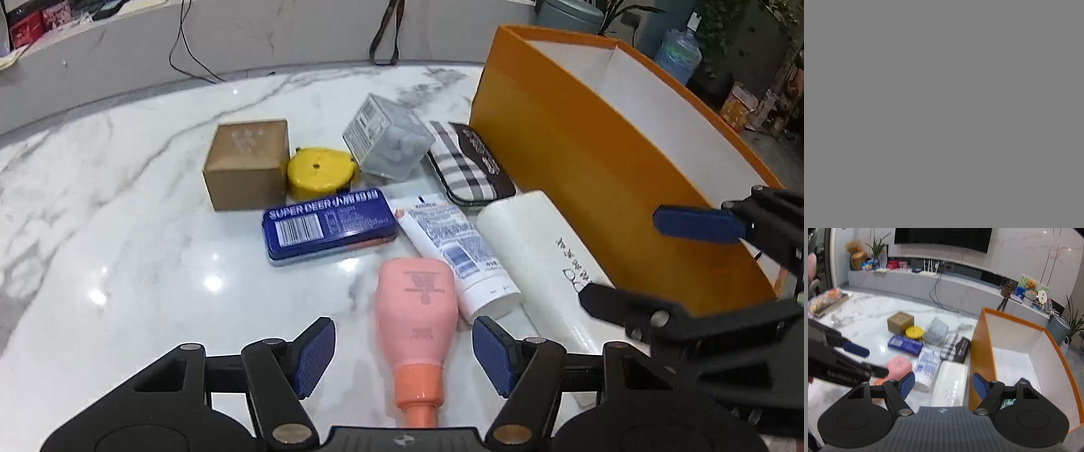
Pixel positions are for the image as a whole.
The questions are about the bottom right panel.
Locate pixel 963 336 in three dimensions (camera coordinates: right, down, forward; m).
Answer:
(0.058, -0.025, 0.389)

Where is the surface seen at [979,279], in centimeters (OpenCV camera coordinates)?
(40.5, -75.9, 132.6)

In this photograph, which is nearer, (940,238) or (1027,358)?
(1027,358)

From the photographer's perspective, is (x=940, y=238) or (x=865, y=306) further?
(x=940, y=238)

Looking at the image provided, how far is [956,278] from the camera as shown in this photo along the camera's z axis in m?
1.327

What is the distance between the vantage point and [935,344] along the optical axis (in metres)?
0.330

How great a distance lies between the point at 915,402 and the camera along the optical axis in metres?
0.218

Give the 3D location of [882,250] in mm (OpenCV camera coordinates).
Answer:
(-929, -1420, 1388)

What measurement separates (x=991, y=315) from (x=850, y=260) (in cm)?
249.6

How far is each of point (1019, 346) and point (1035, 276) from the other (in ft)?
4.228

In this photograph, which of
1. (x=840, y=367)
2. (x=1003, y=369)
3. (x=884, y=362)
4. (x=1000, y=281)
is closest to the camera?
(x=840, y=367)

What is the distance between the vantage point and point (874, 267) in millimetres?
1449

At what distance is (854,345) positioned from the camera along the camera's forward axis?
17.1 centimetres

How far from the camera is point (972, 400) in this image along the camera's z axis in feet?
0.696

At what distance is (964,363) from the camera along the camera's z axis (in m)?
0.307

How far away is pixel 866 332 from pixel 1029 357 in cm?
51.2

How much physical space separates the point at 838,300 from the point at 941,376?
594 mm

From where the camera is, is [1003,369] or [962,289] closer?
[1003,369]

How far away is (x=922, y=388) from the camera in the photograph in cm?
22.9

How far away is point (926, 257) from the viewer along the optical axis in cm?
134.0

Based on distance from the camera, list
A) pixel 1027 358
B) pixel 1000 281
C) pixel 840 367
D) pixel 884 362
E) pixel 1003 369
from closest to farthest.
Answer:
1. pixel 840 367
2. pixel 884 362
3. pixel 1003 369
4. pixel 1027 358
5. pixel 1000 281

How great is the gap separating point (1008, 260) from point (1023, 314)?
23.99 inches

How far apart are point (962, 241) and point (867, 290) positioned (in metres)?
1.503
